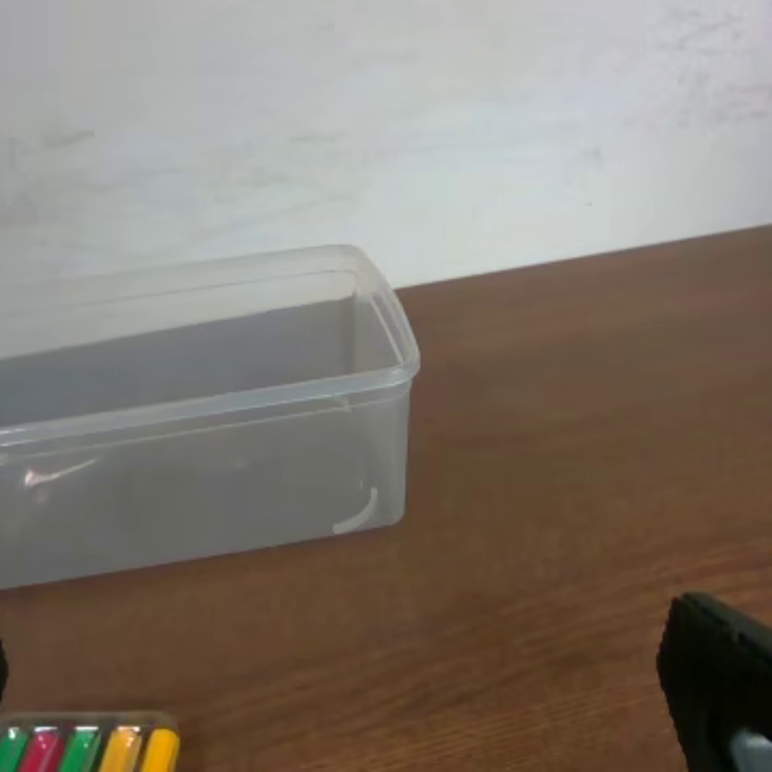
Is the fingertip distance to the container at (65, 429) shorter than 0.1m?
no
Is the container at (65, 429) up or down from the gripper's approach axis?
down
